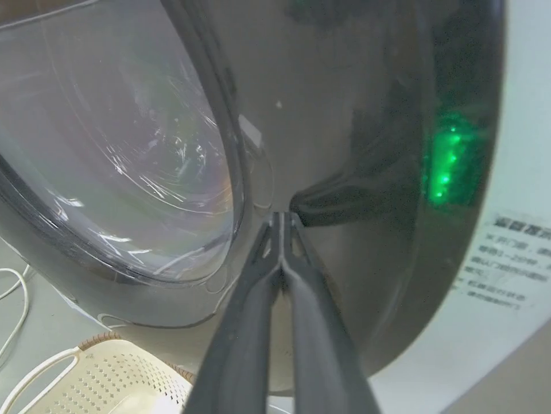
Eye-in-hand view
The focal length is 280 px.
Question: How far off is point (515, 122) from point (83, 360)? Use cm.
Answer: Roughly 54.7 cm.

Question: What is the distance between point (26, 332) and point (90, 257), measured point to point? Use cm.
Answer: Roughly 48.6 cm.

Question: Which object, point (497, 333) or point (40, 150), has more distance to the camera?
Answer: Point (40, 150).

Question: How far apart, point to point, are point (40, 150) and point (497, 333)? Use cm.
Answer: Roughly 38.7 cm.

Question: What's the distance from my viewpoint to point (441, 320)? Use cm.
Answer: Roughly 14.8 cm.

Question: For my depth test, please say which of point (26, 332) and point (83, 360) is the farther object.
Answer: Point (26, 332).

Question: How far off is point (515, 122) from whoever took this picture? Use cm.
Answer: Roughly 8.7 cm.

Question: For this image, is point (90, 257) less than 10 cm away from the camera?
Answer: No.

